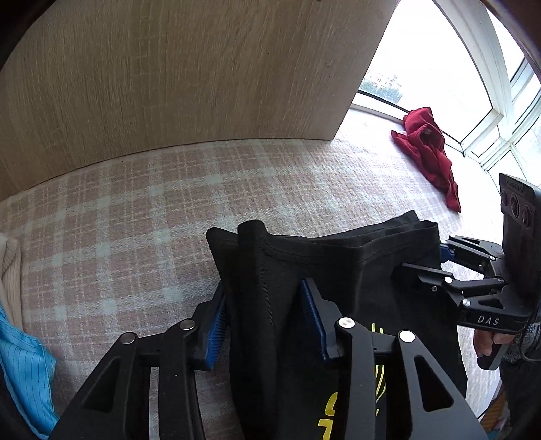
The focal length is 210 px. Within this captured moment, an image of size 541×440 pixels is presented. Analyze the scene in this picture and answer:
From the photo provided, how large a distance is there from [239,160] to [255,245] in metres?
0.116

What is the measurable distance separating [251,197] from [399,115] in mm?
446

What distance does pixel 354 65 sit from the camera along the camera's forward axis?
15.7 centimetres

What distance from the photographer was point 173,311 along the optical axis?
122mm

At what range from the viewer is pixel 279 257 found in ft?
0.376

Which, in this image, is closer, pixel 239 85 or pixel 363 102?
pixel 239 85

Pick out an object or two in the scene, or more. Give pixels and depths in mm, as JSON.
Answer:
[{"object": "wooden panel", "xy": [168, 73], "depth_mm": 115}, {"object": "crumpled red garment", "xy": [429, 151], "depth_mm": 282}, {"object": "folded black garment", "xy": [338, 270], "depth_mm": 129}]

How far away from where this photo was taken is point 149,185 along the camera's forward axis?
156 mm

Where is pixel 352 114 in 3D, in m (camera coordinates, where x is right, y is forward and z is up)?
(0.154, 0.315, 0.210)

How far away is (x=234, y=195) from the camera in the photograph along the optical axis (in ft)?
0.571

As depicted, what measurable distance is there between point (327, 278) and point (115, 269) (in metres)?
0.151

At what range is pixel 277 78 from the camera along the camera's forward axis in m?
0.156

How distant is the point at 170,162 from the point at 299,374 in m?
0.202

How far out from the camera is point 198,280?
0.448 feet

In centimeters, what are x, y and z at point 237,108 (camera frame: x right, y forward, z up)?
(-2.9, 17.3, 11.6)

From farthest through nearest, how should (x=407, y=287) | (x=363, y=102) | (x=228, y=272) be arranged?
1. (x=363, y=102)
2. (x=407, y=287)
3. (x=228, y=272)

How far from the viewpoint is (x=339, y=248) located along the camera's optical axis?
0.411 feet

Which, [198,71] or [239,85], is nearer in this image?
[198,71]
